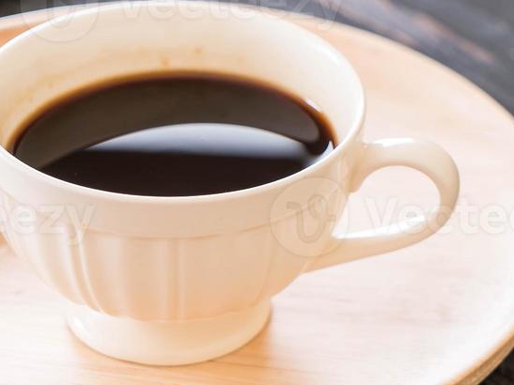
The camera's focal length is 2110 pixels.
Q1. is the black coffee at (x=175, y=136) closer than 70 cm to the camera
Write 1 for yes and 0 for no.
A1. 1

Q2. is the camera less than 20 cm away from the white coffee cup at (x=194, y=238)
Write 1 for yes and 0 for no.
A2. 0

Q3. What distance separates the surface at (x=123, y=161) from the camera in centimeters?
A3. 48.2 cm.

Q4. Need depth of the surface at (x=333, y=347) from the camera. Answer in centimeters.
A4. 48.4 cm.

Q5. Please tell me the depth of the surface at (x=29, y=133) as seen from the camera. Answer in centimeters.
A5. 48.3 cm.

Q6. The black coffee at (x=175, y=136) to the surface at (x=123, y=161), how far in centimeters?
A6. 1.6 cm.

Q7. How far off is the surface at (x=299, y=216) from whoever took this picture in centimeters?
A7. 45.6 cm.

